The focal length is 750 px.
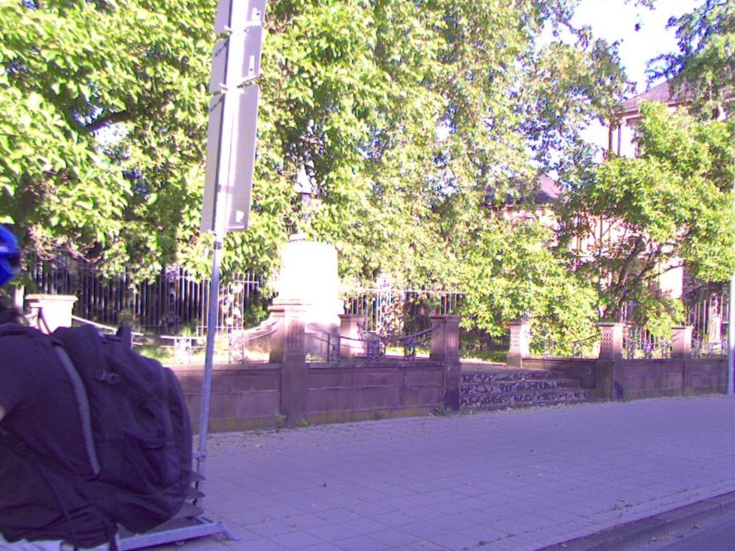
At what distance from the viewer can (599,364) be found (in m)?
14.8

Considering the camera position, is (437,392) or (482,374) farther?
(482,374)

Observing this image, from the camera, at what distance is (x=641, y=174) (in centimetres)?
1778

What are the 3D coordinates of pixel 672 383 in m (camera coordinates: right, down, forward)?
(6.54, 2.25, 16.03)

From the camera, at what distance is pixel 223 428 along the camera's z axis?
8.69 metres

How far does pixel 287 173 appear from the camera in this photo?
9.88 m

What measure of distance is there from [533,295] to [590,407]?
623 cm

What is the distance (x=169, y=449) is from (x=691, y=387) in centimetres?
1299

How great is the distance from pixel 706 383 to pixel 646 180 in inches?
185

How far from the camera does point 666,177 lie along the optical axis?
17932 mm

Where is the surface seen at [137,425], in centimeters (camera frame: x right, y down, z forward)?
(-251, 157, 801)

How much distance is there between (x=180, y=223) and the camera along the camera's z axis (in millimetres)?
11346

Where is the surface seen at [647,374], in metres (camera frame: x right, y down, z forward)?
(5.74, 1.97, 15.33)

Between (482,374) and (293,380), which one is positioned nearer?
(293,380)

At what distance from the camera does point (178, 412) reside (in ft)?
27.4

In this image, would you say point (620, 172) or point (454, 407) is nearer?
point (454, 407)

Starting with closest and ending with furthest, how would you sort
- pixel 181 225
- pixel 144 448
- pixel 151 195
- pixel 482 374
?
pixel 144 448
pixel 151 195
pixel 181 225
pixel 482 374

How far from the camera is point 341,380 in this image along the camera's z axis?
32.7ft

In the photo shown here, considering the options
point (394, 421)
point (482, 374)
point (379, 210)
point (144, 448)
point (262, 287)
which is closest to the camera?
point (144, 448)

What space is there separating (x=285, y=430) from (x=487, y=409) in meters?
4.10

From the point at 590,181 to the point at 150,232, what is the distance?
14.3 metres

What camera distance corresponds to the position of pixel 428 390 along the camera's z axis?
11.1 meters

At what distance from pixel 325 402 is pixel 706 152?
1250 cm
